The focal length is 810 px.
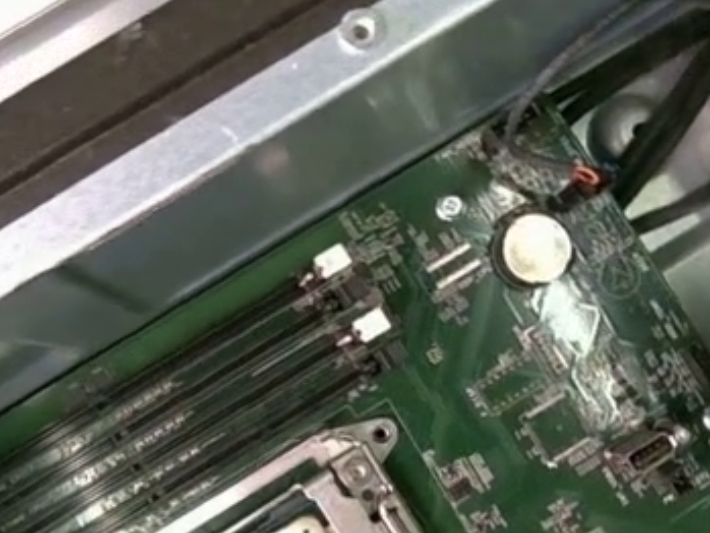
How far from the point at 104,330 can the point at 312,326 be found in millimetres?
59

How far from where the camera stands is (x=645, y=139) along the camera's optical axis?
0.262 m

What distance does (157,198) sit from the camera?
0.293 ft

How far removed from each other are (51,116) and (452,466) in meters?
0.177

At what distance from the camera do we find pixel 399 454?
0.235 meters

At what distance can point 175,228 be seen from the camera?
0.155 m

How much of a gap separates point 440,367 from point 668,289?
7.2cm

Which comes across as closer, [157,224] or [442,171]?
[157,224]

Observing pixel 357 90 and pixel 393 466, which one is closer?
pixel 357 90

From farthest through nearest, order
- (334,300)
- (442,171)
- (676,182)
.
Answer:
1. (676,182)
2. (442,171)
3. (334,300)

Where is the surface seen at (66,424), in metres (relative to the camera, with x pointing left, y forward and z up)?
(0.084, 0.225, -0.046)

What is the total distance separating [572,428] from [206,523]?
11.1 cm

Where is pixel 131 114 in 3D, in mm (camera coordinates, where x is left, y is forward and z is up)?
(25, 90, 17)

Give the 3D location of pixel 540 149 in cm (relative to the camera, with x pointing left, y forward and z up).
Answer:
(-5.5, 25.1, 3.4)

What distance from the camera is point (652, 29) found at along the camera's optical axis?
0.272 metres

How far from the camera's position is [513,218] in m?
0.241

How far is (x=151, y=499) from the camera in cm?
22.4

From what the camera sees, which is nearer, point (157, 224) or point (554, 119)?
point (157, 224)

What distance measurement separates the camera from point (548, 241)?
0.792 ft

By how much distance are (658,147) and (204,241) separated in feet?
0.505

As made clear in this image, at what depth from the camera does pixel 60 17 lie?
26.5cm

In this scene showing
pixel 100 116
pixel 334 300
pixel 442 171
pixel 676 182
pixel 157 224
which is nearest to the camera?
pixel 100 116
